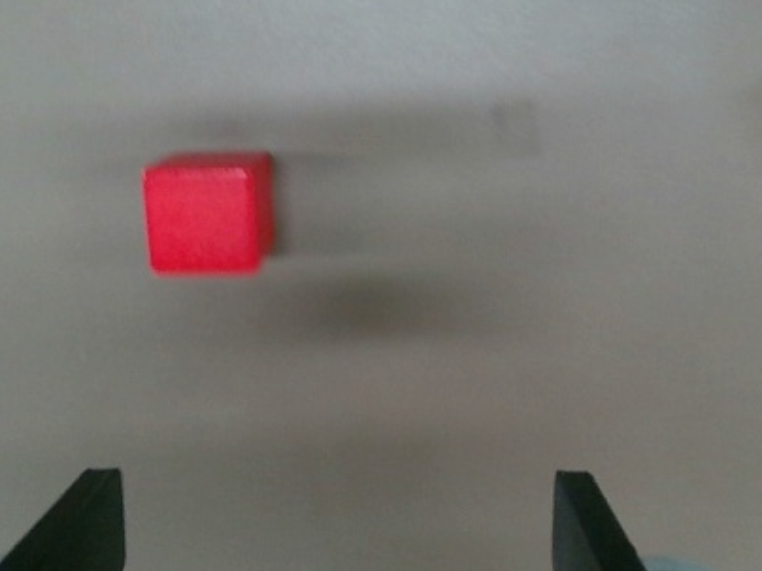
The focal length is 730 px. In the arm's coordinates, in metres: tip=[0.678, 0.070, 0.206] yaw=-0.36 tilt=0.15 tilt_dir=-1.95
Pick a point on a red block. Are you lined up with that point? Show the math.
Red block: at (206, 198)
Going straight down, the gripper lands at: (367, 228)
Error right in the picture ~ -0.069 m
Error up in the picture ~ 0.028 m
Picture right, in the arm's axes = (cos(yaw), sin(yaw)) = (cos(-0.36), sin(-0.36)) = (0.936, -0.352)
Picture up, in the arm's axes = (-sin(yaw), cos(yaw)) = (0.352, 0.936)
Move = error right * picture right + error up * picture up = -0.069 * (0.936, -0.352) + 0.028 * (0.352, 0.936) = (-0.055, 0.050) m
Goal = tip + move = (0.678, 0.070) + (-0.055, 0.050) = (0.623, 0.120) m
Distance to move = sqrt((-0.055)**2 + 0.050**2) = 0.074 m
Lined up (within 0.02 m)? 0.074 >= 0.02, so no
